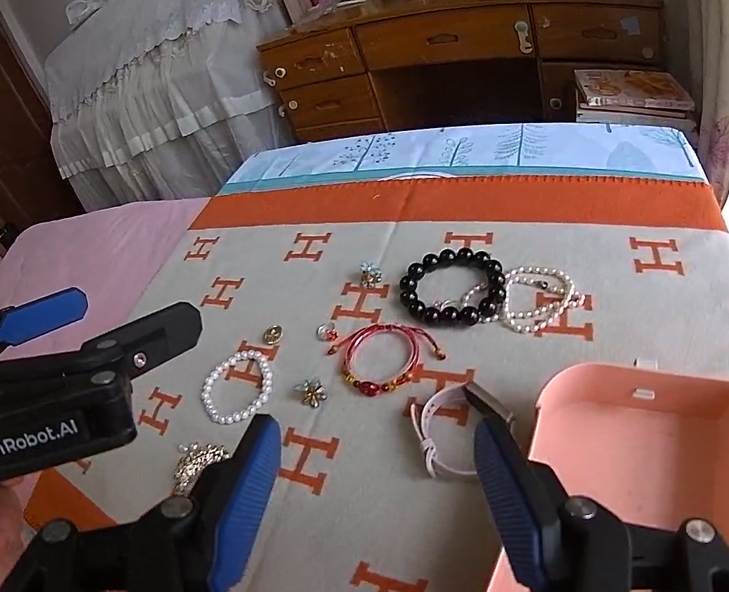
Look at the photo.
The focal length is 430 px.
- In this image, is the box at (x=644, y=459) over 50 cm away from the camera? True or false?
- False
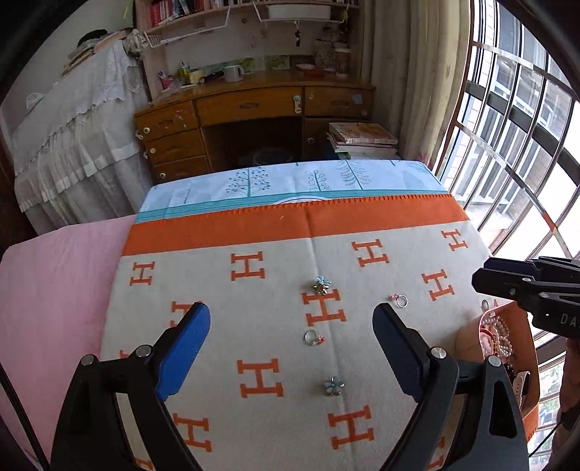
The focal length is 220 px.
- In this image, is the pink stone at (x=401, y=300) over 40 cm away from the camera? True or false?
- False
